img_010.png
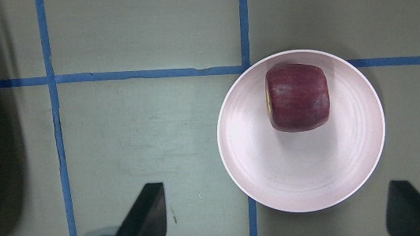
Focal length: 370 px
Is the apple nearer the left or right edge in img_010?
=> right
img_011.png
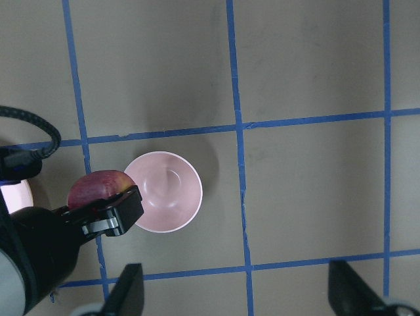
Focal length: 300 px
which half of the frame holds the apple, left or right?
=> left
